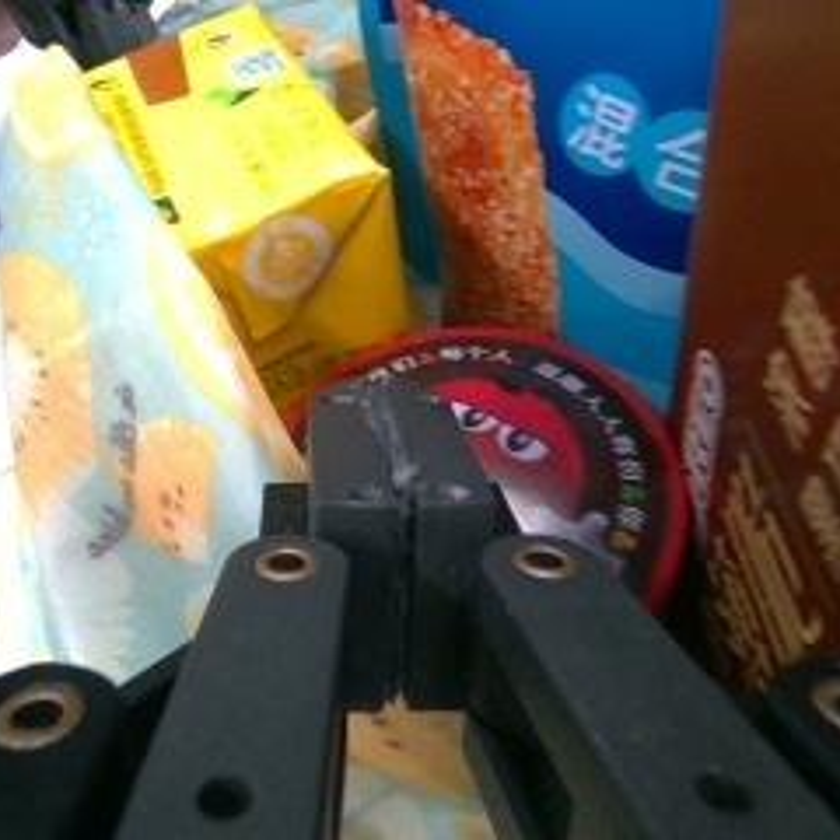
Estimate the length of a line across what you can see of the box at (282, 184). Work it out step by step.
Actual span: about 3.1 cm
Opposite edges: (184, 243), (355, 142)
Span in pixels = sqrt((355 - 184)^2 + (243 - 142)^2) = 199 px
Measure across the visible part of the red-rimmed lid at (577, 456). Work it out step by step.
Actual span: about 5.6 cm
Opposite edges: (415, 332), (684, 539)
Span in pixels = sqrt((684 - 415)^2 + (539 - 332)^2) = 339 px
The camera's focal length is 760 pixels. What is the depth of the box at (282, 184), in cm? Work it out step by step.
Depth = focal length * actual span / span in pixels = 760 * 3.1 / 199 = 11.8 cm
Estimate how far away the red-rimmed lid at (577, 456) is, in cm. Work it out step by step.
Depth = focal length * actual span / span in pixels = 760 * 5.6 / 339 = 12.6 cm
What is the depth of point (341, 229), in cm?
11.8
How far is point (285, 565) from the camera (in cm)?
7.2
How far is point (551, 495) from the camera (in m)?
0.111
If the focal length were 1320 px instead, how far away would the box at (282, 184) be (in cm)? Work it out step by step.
Depth = focal length * actual span / span in pixels = 1320 * 3.1 / 199 = 20.6 cm
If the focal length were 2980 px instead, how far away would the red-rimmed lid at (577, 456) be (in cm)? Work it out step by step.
Depth = focal length * actual span / span in pixels = 2980 * 5.6 / 339 = 49.2 cm
